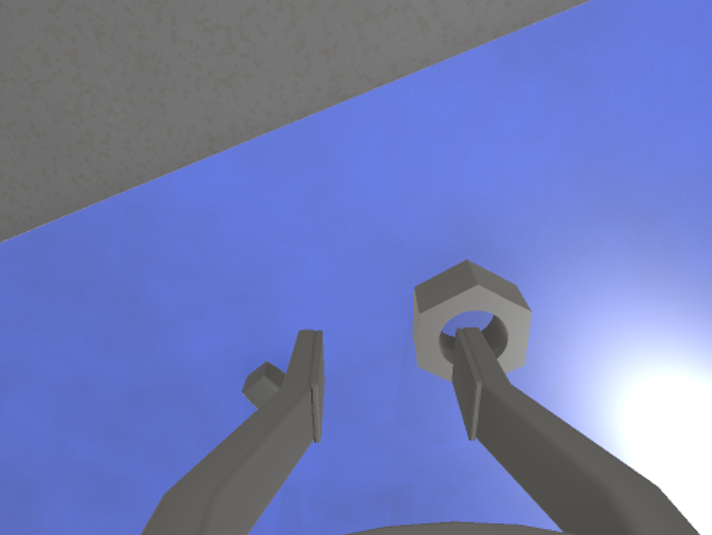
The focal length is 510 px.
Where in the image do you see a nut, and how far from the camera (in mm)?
(459, 297), 172 mm

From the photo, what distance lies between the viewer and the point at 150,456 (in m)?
0.233

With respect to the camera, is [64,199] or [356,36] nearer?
[356,36]

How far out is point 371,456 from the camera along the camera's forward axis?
23.1 centimetres

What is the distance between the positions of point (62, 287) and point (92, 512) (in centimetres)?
12.7

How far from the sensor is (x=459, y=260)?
0.617ft

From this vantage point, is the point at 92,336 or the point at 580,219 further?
the point at 92,336

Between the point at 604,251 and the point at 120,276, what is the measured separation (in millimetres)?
181

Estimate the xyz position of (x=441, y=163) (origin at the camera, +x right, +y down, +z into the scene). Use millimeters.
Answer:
(29, -35, 173)

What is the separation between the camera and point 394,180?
6.91 inches

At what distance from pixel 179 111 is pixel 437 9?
8.9cm

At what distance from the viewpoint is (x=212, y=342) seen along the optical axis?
0.674 feet

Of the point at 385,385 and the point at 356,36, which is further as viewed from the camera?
the point at 385,385

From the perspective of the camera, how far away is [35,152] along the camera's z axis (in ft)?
0.576

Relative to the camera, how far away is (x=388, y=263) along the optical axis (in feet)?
0.620

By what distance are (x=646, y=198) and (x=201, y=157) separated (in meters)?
0.156

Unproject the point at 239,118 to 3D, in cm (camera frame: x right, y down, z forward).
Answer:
(-3.9, -5.0, 17.0)

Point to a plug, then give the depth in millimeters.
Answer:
(263, 384), 199 millimeters

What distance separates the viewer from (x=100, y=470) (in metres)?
0.238
